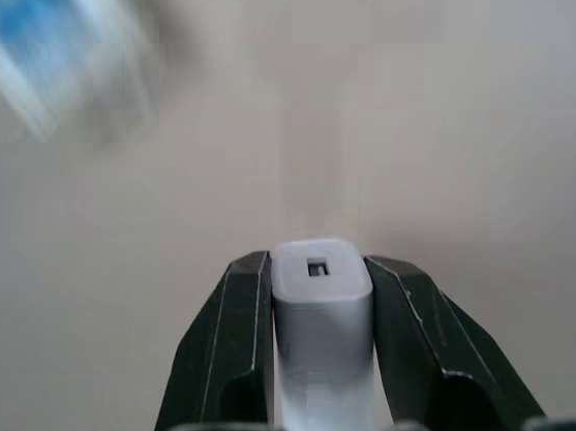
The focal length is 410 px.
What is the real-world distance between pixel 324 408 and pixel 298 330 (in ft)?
0.071

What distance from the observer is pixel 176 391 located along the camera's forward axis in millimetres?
60

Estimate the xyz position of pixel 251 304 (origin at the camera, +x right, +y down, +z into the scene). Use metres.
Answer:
(-0.006, 0.016, 0.072)

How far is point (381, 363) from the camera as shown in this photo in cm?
8.5

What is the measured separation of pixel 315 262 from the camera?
0.095m

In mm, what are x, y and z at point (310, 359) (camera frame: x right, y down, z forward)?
(5, 31, 87)

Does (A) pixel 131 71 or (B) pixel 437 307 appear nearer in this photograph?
(B) pixel 437 307

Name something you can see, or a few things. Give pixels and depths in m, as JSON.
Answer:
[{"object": "small white cube-shaped charger", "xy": [316, 298], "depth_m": 0.084}]

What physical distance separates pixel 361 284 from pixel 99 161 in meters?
0.136

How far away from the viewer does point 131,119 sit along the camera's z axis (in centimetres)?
17.5

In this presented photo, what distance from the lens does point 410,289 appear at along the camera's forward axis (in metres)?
0.076

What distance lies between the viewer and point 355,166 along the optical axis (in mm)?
182

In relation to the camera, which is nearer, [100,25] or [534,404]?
[534,404]

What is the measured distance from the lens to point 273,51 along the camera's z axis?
0.576 feet

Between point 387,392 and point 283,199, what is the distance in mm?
113

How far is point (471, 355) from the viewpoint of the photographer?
0.065m

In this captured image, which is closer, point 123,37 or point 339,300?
point 339,300

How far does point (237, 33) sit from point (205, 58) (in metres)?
0.017
